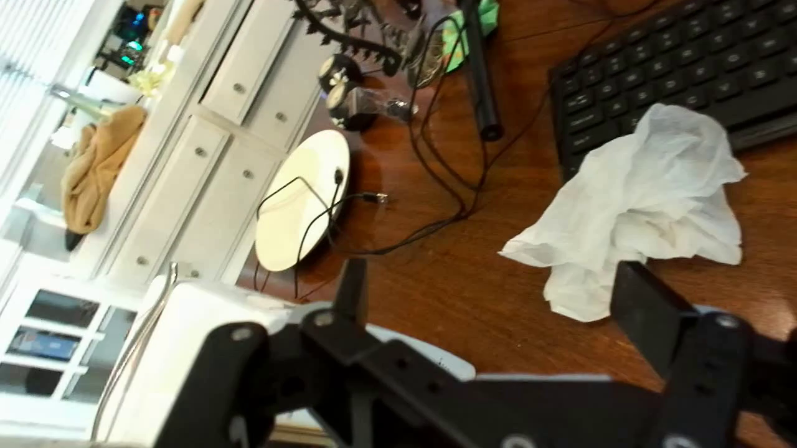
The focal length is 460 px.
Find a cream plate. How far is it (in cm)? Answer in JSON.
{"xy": [292, 205], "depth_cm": 68.3}
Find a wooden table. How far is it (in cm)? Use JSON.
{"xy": [446, 292], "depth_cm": 42.9}
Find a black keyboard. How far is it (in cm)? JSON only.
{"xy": [673, 81], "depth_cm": 32.6}
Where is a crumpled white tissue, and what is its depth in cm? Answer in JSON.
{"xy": [647, 200], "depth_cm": 29.3}
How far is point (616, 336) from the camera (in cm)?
30.4
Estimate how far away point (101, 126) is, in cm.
148.5
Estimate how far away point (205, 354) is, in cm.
10.0
